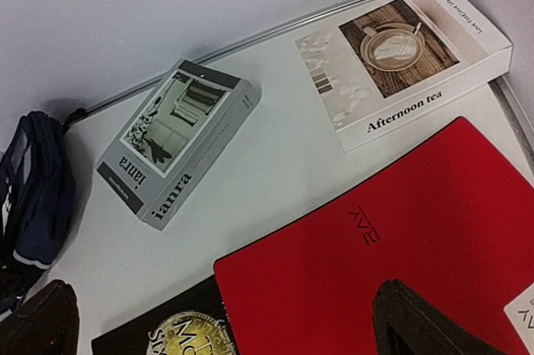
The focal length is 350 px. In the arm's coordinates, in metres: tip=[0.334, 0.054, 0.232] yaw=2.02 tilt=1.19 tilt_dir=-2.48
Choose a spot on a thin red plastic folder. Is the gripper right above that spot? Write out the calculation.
Thin red plastic folder: pixel (449, 222)
Where the gripper would land: (355, 333)
Error right in the picture: about 0.097 m
Error up in the picture: about 0.077 m
Picture right, in the arm's axes = (cos(yaw), sin(yaw)) = (cos(2.02), sin(2.02)) = (-0.434, 0.901)
Picture up, in the arm's axes = (-sin(yaw), cos(yaw)) = (-0.901, -0.434)
Move = error right * picture right + error up * picture up = 0.097 * (-0.434, 0.901) + 0.077 * (-0.901, -0.434) = (-0.111, 0.054) m
Target = tip + move = (0.334, 0.054) + (-0.111, 0.054) = (0.223, 0.108) m
Length of the move = sqrt((-0.111)^2 + 0.054^2) = 0.123 m
Lined up (within 0.02 m)? 0.123 >= 0.02, so no
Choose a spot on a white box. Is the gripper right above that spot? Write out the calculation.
White box: pixel (415, 48)
Where the gripper would land: (355, 333)
Error right in the picture: about 0.128 m
Error up in the picture: about 0.260 m
Picture right, in the arm's axes = (cos(yaw), sin(yaw)) = (cos(2.02), sin(2.02)) = (-0.434, 0.901)
Picture up, in the arm's axes = (-sin(yaw), cos(yaw)) = (-0.901, -0.434)
Move = error right * picture right + error up * picture up = 0.128 * (-0.434, 0.901) + 0.260 * (-0.901, -0.434) = (-0.290, 0.002) m
Target = tip + move = (0.334, 0.054) + (-0.290, 0.002) = (0.044, 0.056) m
Length of the move = sqrt((-0.290)^2 + 0.002^2) = 0.290 m
Lined up (within 0.02 m)? 0.290 >= 0.02, so no
